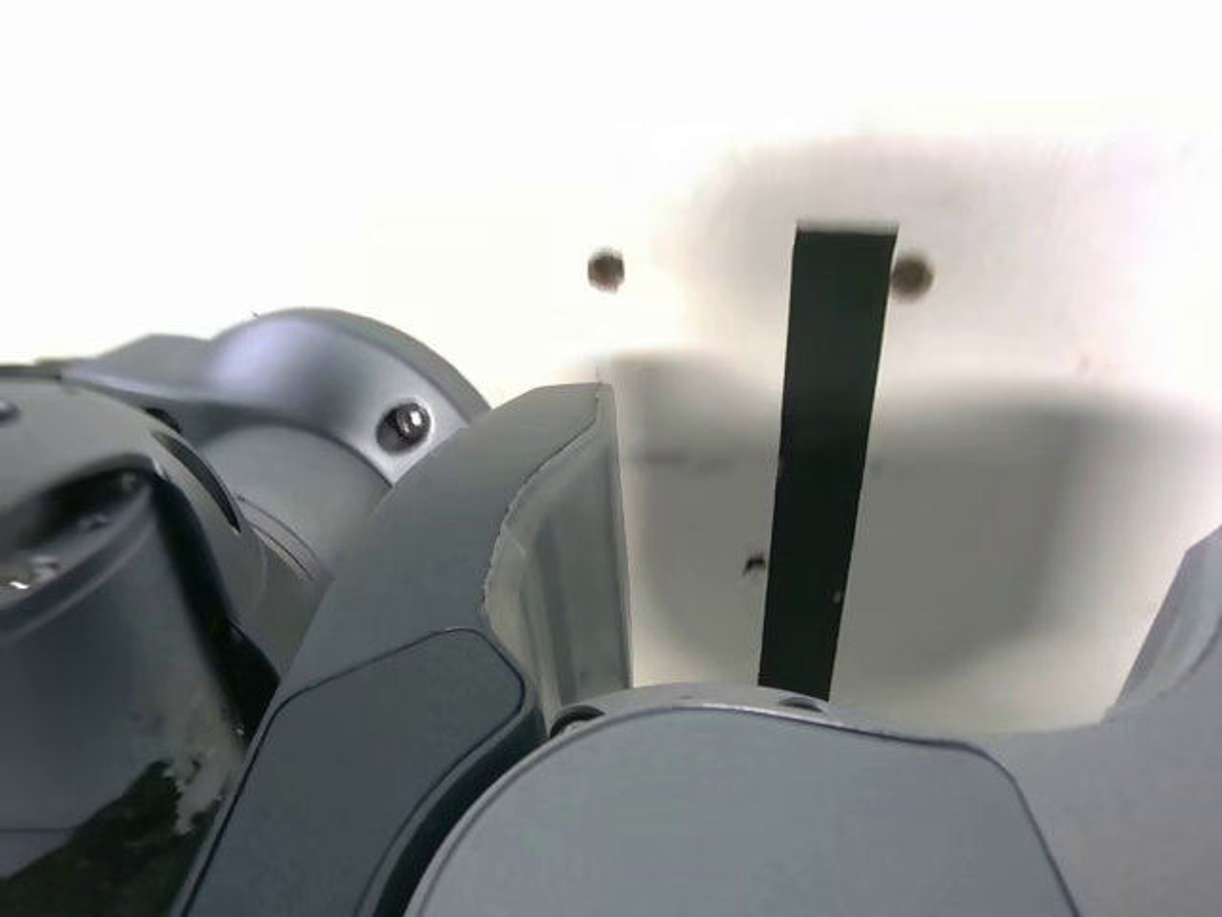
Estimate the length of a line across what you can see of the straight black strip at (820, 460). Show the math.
True size ≈ 1.9 cm
Opposite edges: (780, 456), (864, 466)
Size in pixels = √((864 - 780)² + (466 - 456)²) = 85 px
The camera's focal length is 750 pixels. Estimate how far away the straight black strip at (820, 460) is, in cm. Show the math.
Depth = focal length × true size / size in pixels = 750 × 1.9 / 85 = 16.8 cm
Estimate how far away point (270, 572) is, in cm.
14.3
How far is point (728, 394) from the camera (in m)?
0.174
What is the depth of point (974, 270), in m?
0.150
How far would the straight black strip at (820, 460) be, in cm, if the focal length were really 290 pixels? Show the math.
Depth = focal length × true size / size in pixels = 290 × 1.9 / 85 = 6.5 cm
